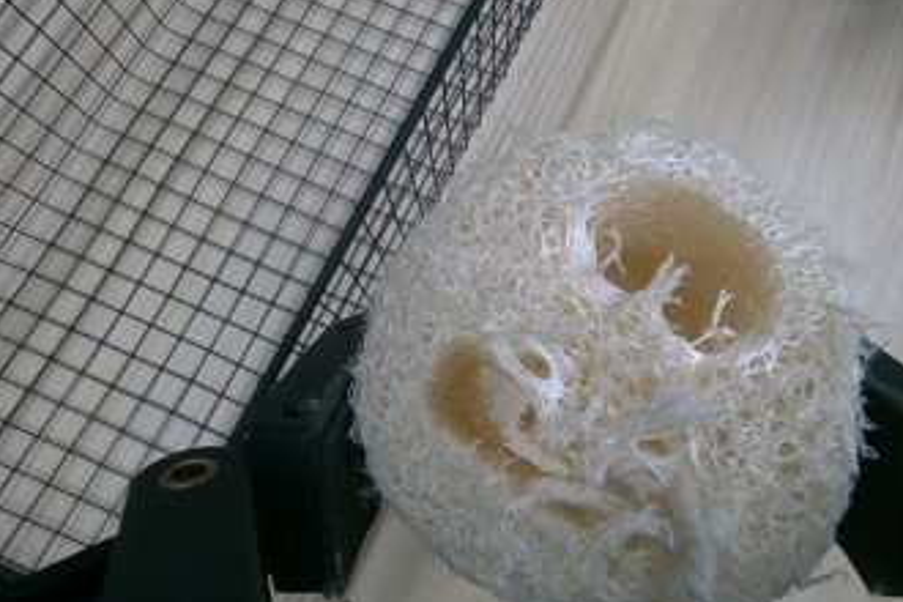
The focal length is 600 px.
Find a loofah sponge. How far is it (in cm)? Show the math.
Location: (608, 395)
Edges: (374, 311), (858, 440)
Span in pixels = √((858 − 374)² + (440 − 311)²) = 501 px
True span ≈ 5.8 cm
Depth = focal length × true span ÷ span in pixels = 600 × 5.8 ÷ 501 = 6.9 cm
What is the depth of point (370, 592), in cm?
21.3
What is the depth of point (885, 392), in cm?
7.4
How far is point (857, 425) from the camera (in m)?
0.070
